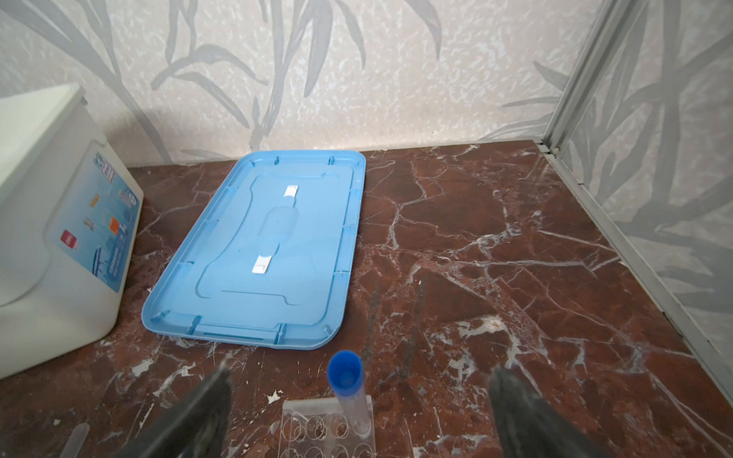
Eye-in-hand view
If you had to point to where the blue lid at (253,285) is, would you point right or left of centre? left
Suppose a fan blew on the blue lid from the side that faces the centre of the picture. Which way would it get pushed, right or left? left
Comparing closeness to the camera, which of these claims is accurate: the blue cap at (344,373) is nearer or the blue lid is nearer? the blue cap is nearer
